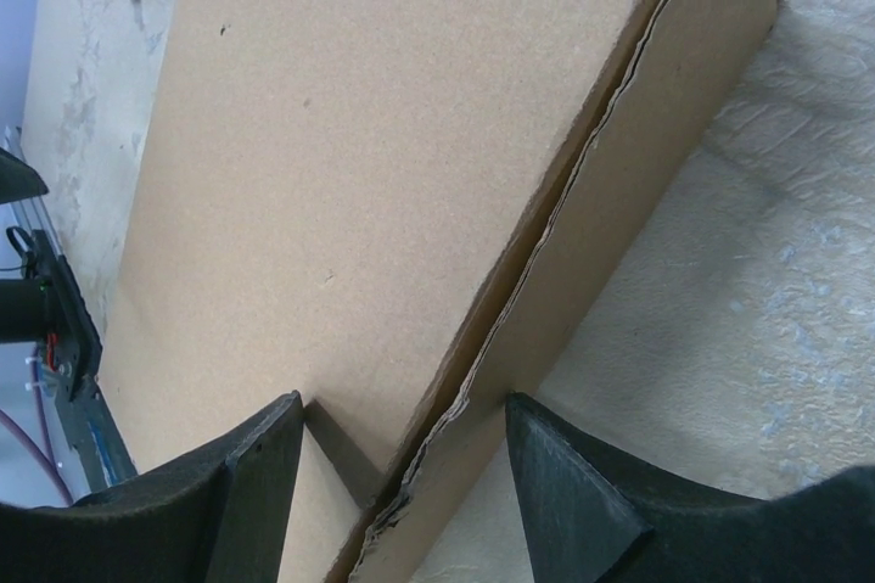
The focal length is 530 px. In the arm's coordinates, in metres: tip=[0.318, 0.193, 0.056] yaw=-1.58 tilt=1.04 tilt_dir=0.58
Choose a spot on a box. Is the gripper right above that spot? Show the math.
Box: pixel (414, 155)
Spot straight below the gripper: (404, 392)
Gap right in the picture: about 0.021 m
Gap up in the picture: about 0.059 m
Picture right, in the arm's axes = (cos(yaw), sin(yaw)) = (cos(-1.58), sin(-1.58)) = (-0.009, -1.000)
Picture up, in the arm's axes = (-sin(yaw), cos(yaw)) = (1.000, -0.009)
Move = gap right * picture right + gap up * picture up = 0.021 * (-0.009, -1.000) + 0.059 * (1.000, -0.009) = (0.059, -0.022) m
Target = tip + move = (0.318, 0.193) + (0.059, -0.022) = (0.377, 0.171) m
Length of the move = sqrt(0.059^2 + (-0.022)^2) = 0.063 m
Lined up (within 0.02 m)? 0.063 >= 0.02, so no
